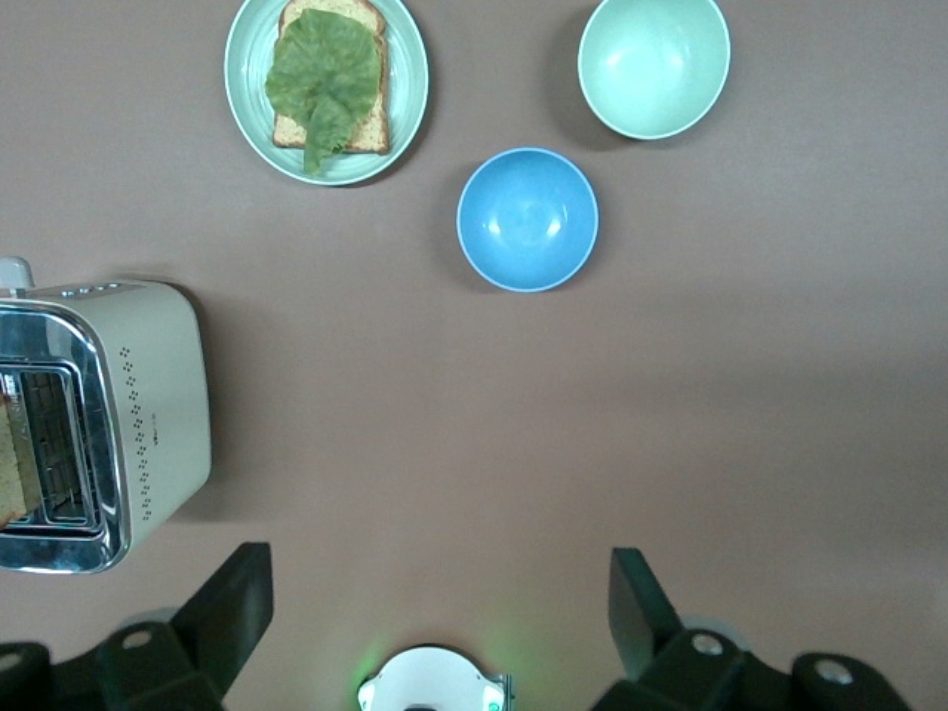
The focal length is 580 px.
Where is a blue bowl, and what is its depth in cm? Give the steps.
Position in the image: (528, 211)
Edges: (527, 148), (527, 291)
Span in the image = 291 − 148 = 143 px
True span ≈ 13.5 cm
Distance from the camera = focal length × true span ÷ span in the image = 580 × 13.5 ÷ 143 = 54.8 cm
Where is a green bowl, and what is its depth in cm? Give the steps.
Position in the image: (653, 55)
Edges: (578, 69), (728, 69)
Span in the image = 728 − 578 = 150 px
True span ≈ 13.4 cm
Distance from the camera = focal length × true span ÷ span in the image = 580 × 13.4 ÷ 150 = 51.8 cm
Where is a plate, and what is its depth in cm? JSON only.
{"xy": [248, 55], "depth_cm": 56.1}
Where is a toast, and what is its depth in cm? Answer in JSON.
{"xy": [371, 137], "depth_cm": 56.2}
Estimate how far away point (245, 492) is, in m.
0.69
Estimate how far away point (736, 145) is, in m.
0.58
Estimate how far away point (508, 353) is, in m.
0.64
